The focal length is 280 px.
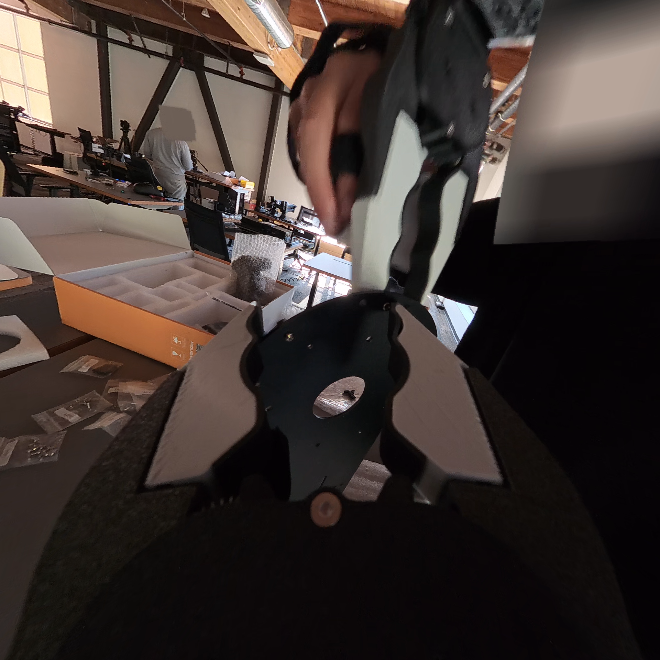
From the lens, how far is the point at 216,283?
0.641 m

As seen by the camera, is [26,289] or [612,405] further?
[26,289]

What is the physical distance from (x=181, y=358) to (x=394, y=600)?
469 mm

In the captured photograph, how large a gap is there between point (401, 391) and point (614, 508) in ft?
0.695

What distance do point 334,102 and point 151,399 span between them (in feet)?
0.557

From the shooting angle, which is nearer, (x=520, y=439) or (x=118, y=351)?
(x=520, y=439)

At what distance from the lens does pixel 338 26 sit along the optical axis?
0.509 ft

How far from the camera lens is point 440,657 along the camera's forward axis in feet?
0.121

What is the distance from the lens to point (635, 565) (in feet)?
0.531

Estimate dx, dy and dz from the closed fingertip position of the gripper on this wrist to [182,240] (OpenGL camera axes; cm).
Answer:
(-38.6, 22.0, -57.0)

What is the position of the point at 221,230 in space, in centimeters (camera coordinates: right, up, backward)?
(-86.0, 78.7, -218.9)

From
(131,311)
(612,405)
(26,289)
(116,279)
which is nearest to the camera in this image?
(612,405)

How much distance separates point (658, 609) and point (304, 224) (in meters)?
4.814

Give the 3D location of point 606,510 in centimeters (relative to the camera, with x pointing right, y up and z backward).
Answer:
(18.2, -11.8, -18.2)

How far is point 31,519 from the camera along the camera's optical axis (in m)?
0.244

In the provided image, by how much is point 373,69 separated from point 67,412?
462mm

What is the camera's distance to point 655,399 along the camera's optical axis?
0.178 metres

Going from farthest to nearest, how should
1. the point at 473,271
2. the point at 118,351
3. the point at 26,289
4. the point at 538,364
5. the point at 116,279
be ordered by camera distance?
the point at 26,289 → the point at 116,279 → the point at 118,351 → the point at 473,271 → the point at 538,364

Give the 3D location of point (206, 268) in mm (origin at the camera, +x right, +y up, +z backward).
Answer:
(-316, 158, -711)

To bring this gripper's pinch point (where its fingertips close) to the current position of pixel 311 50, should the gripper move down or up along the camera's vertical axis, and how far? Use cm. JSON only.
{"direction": "up", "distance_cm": 463.3}

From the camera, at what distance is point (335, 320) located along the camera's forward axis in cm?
14.3

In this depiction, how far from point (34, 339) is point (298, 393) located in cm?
48.3

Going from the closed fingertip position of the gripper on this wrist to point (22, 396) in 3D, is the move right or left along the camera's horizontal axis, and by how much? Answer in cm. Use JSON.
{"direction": "left", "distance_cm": 37.8}

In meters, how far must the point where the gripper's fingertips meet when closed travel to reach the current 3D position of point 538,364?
0.236

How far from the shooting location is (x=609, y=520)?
0.179m

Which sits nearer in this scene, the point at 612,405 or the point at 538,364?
the point at 612,405

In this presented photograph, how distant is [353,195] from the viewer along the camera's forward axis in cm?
15.3
